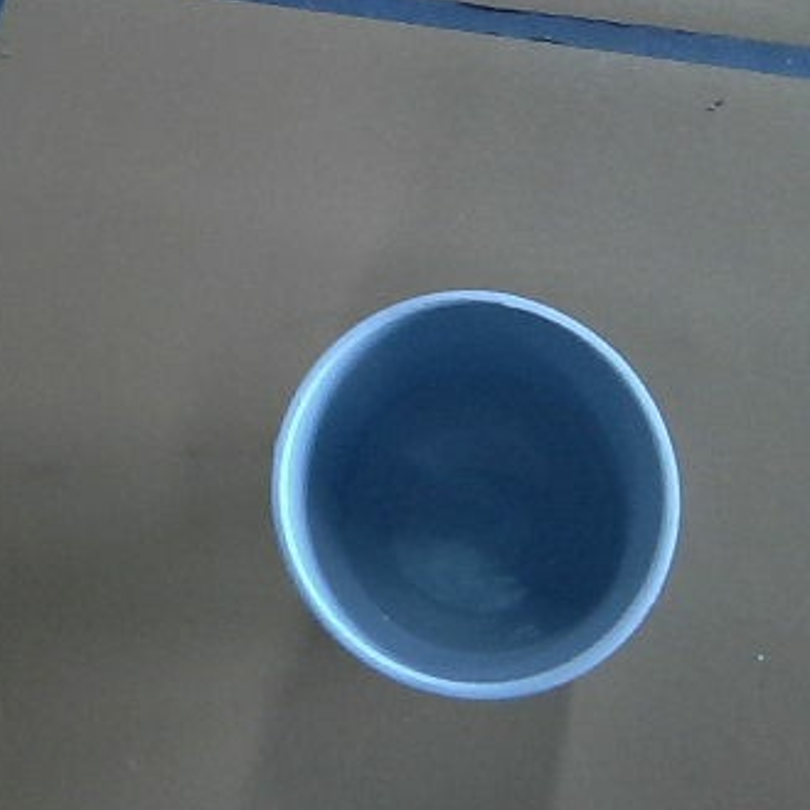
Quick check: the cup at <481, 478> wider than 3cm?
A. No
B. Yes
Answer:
B
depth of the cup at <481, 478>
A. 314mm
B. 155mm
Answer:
A
